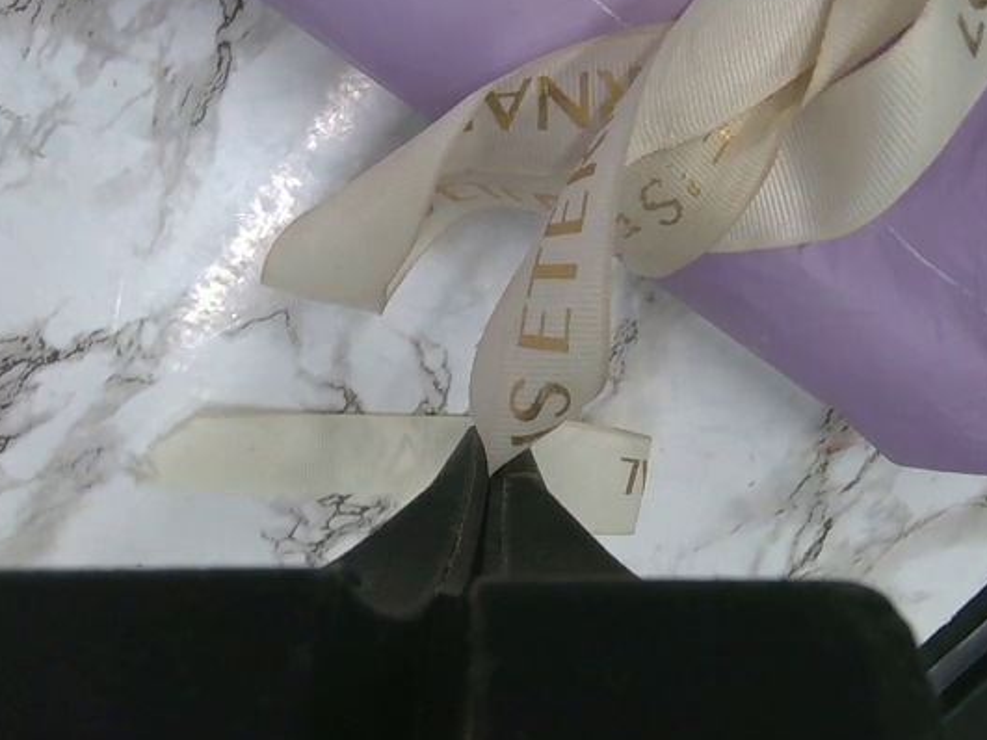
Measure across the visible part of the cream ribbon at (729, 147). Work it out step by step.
Real size ≈ 4.6 cm
Edge pixels: (649, 27), (793, 242)
Apparent size = sqrt((793 - 649)^2 + (242 - 27)^2) = 259 px
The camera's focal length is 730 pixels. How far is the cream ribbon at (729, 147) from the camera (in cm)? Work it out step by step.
Depth = focal length * real size / apparent size = 730 * 4.6 / 259 = 13.0 cm
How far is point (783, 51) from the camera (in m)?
0.112
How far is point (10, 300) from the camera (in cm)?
18.3
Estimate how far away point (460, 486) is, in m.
0.109
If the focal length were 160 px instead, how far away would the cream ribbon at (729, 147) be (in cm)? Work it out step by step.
Depth = focal length * real size / apparent size = 160 * 4.6 / 259 = 2.8 cm
